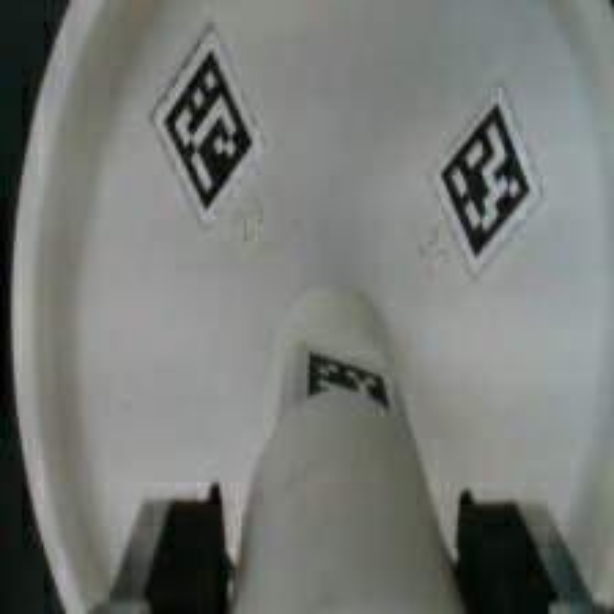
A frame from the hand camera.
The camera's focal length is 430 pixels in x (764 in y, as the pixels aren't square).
Operator: Depth-wise, how much farther is the spot at (9, 448) than the spot at (308, 157) (centimetres)? Roughly is fine. Reply in plain English.
Robot: Something like 2 centimeters.
Operator: The spot at (300, 190): more than 7 centimeters from the lens or not?
Robot: Yep.
Operator: What's the camera's distance to the spot at (58, 557) (centimetres)? Roughly is fine. Reply in plain English.
Robot: It's 15 centimeters away.
Operator: please estimate depth for the spot at (492, 481)
Report lengths in centimetres. Roughly is fine. Reply in plain English.
Robot: The depth is 16 centimeters.
Operator: Checking: how far is the spot at (475, 308) from my camera right now (centimetres)? Roughly is fine. Reply in plain English.
Robot: The depth is 15 centimeters.
Operator: Find the distance between the spot at (116, 360) and the camera. Report lengths in centimetres. Roughly is fine. Reply in plain English.
Robot: Looks like 15 centimeters.
Operator: how far the spot at (300, 190) from the spot at (9, 448)
Report lengths in centimetres. Roughly is fine. Reply in plain English.
Robot: It comes to 12 centimeters.
Operator: Between the spot at (116, 360) and the spot at (58, 557), what's the distance (centimetres)? Roughly is fine. Reply in plain English.
Robot: My estimate is 5 centimeters.
